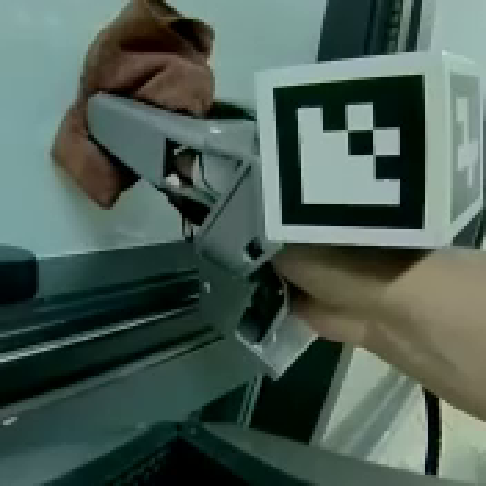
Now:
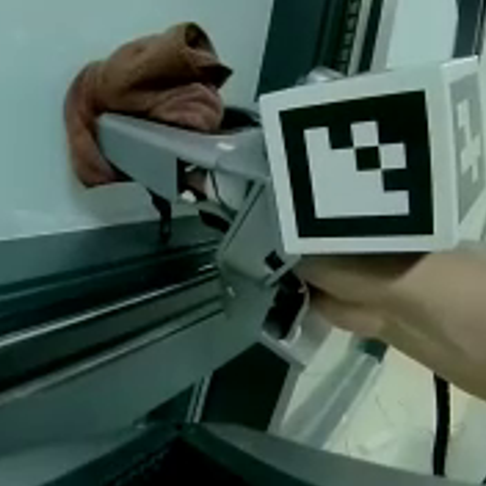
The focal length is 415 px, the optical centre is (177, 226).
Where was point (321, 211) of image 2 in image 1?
moved
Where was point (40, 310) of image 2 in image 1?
[144, 305]
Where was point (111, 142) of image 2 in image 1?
moved
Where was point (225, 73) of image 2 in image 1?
moved
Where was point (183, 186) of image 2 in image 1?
moved
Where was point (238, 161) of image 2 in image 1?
moved
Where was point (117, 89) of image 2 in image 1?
moved
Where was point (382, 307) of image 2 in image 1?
moved
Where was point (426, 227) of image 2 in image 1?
moved
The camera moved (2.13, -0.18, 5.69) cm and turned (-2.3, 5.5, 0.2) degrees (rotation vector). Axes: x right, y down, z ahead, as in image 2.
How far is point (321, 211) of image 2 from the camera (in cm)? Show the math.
In image 1: it moved, so can't triangulate
Depth by eye ≈ 15.0 cm
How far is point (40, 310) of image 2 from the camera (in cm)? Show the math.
In image 1: (144, 305)
Lens distortion: too large to triangulate
Depth by eye ≈ 19.0 cm
